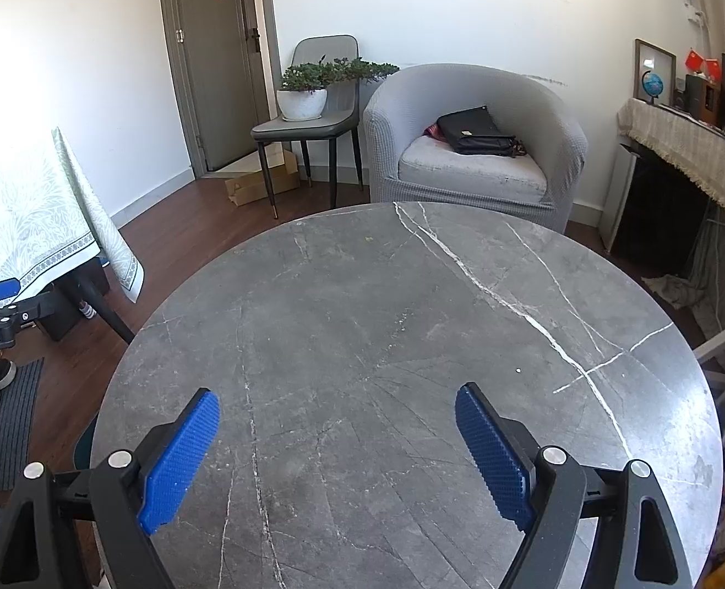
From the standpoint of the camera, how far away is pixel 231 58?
1.964m

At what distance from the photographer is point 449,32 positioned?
1123mm

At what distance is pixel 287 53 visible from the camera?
55.15 inches

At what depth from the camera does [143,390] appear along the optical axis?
7.63 inches

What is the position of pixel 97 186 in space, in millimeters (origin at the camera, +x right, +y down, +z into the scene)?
(-1520, -636, 1434)

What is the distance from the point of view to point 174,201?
6.105ft

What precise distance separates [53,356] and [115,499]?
137.4cm

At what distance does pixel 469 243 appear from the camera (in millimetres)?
322

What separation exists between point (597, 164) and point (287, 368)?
1.678 metres

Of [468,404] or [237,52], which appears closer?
[468,404]

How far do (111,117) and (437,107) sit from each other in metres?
1.795

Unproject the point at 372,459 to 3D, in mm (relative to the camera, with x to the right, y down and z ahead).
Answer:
(6, 87, 163)

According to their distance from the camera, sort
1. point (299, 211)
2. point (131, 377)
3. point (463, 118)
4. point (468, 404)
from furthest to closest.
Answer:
point (299, 211)
point (463, 118)
point (131, 377)
point (468, 404)

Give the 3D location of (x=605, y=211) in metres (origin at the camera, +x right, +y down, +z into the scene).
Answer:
(1.152, -0.385, 1.250)

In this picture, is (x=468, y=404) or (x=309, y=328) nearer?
(x=468, y=404)

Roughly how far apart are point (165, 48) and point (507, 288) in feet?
8.039

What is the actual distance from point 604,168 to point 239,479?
5.782 ft

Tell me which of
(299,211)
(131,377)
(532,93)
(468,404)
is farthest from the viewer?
(299,211)

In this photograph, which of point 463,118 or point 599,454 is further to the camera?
point 463,118

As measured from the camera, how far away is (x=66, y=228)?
1.466ft

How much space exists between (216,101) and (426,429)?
2.612 m

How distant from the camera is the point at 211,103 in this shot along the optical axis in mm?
1990

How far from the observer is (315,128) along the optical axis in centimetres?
118.3
